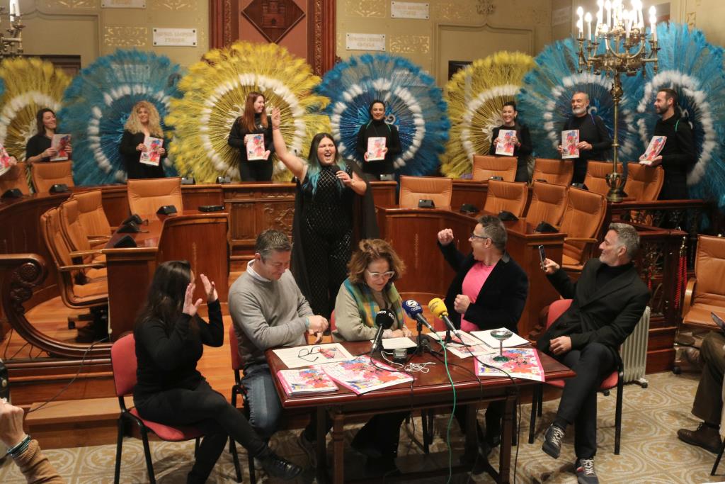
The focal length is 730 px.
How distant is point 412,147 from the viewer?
8.74 metres

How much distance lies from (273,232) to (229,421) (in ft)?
3.00

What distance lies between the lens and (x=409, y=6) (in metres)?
10.2

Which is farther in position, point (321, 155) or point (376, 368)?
point (321, 155)

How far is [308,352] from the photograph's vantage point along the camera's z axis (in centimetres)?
335

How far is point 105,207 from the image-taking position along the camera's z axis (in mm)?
7387

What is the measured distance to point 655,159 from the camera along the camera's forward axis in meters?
6.45

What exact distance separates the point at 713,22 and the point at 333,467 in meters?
6.27

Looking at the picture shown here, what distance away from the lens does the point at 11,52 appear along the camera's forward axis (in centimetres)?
651

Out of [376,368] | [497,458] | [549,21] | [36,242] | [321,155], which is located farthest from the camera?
[549,21]

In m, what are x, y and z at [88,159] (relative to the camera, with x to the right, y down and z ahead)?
(-3.17, -0.96, 8.46)

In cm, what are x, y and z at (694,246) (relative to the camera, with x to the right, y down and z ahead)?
(290, 4, 638)

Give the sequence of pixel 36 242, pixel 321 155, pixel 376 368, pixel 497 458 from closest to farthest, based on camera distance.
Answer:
1. pixel 376 368
2. pixel 497 458
3. pixel 321 155
4. pixel 36 242

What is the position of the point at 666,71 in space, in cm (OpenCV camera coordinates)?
(279, -157, 670)

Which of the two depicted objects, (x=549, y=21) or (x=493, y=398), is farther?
(x=549, y=21)

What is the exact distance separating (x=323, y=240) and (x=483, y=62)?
16.6 ft

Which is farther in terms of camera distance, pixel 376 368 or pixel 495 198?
pixel 495 198

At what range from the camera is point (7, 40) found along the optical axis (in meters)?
6.23

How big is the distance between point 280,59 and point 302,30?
195 centimetres

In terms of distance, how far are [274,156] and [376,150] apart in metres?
1.13

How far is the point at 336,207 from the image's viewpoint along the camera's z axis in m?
4.77

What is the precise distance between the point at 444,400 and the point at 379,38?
25.7 feet

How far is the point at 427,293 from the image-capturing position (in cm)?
633
